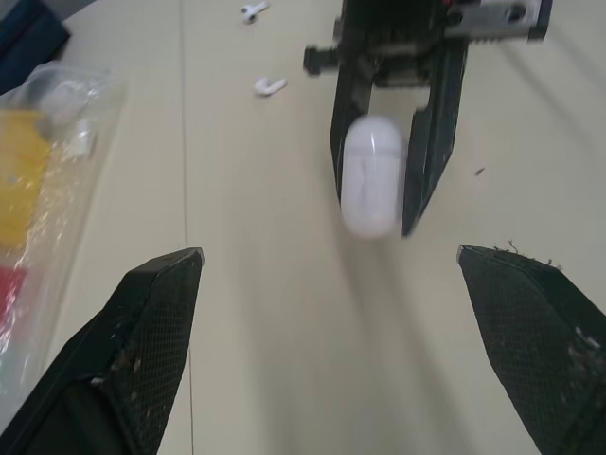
distance camera the point at (25,239)
Options: 37.7 centimeters | 23.1 centimeters
Answer: 37.7 centimeters
So how far is the point at (181,211) from the point at (169,259)?
Options: 25.0 centimeters | 3.0 centimeters | 12.3 centimeters | 6.0 centimeters
Answer: 25.0 centimeters
Compare the depth of the point at (544,305) and the point at (415,362); which is closer to the camera?
Options: the point at (415,362) | the point at (544,305)
Answer: the point at (544,305)
Give the depth of the point at (169,259) relative to the camera.
Options: 8.6 centimeters | 15.3 centimeters | 4.9 centimeters | 27.0 centimeters
Answer: 8.6 centimeters
camera to the point at (166,363) longer than camera to the point at (426,164)?
Options: No | Yes
Answer: No
The point at (181,211) is how far from the camera?
Options: 32.3 centimeters | 68.7 centimeters | 15.2 centimeters
Answer: 32.3 centimeters
